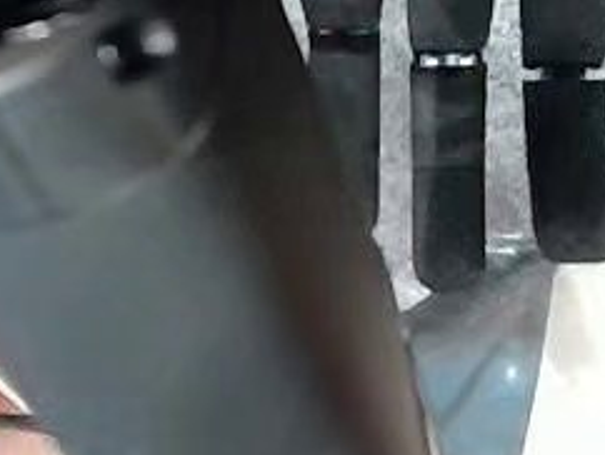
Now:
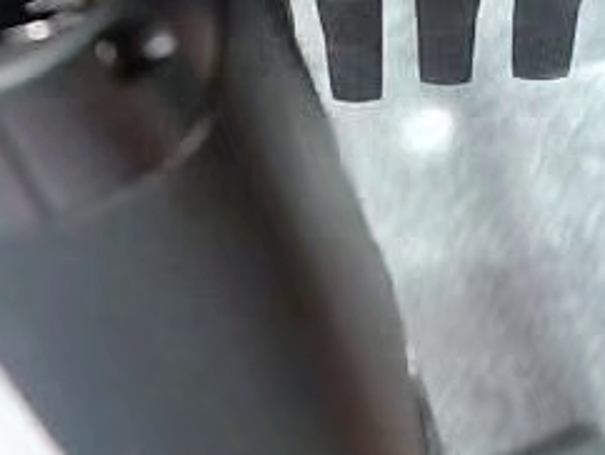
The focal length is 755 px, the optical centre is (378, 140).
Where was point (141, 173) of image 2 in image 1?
on the gripper
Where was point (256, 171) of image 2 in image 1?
on the gripper
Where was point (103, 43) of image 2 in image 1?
on the gripper
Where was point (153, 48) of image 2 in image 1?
on the gripper
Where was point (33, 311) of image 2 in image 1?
on the gripper
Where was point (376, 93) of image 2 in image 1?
moved
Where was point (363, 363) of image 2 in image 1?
on the gripper
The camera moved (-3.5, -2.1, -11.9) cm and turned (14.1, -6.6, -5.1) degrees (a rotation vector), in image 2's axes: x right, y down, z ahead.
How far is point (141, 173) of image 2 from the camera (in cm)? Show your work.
Match in image 1: it moves with the camera, so can't triangulate
Depth by eye ≈ 5.6 cm
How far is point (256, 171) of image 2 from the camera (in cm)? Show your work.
Match in image 1: it moves with the camera, so can't triangulate
Depth by eye ≈ 6.3 cm
